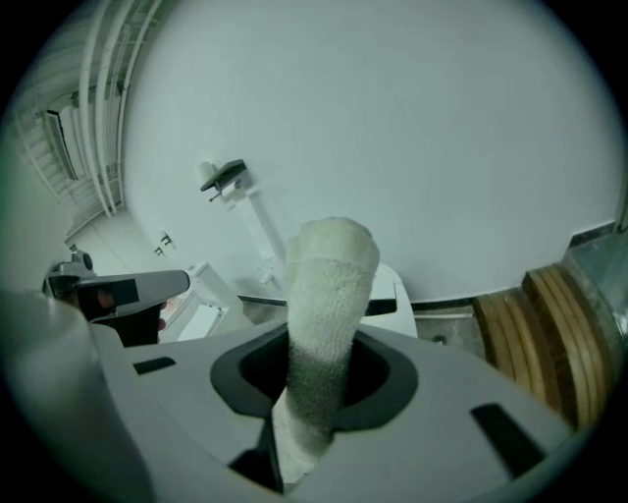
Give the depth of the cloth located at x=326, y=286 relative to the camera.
75mm
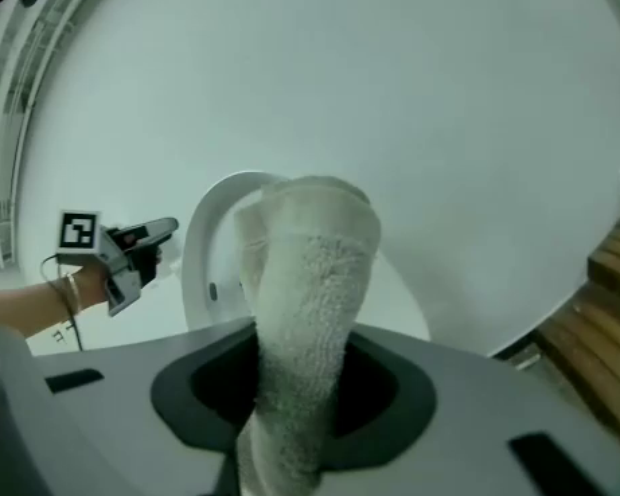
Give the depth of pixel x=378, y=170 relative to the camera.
418mm
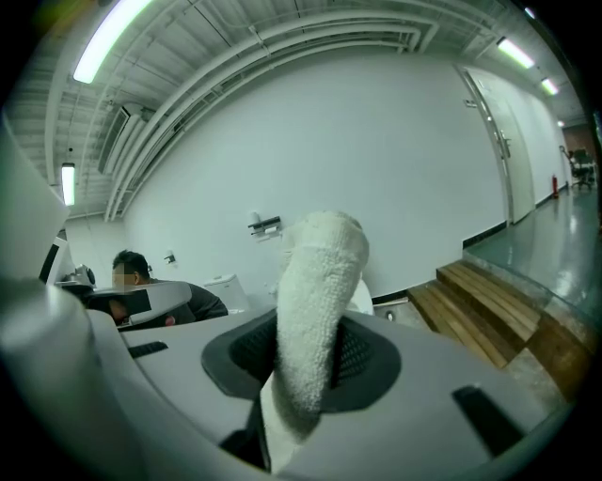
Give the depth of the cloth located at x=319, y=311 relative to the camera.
72mm
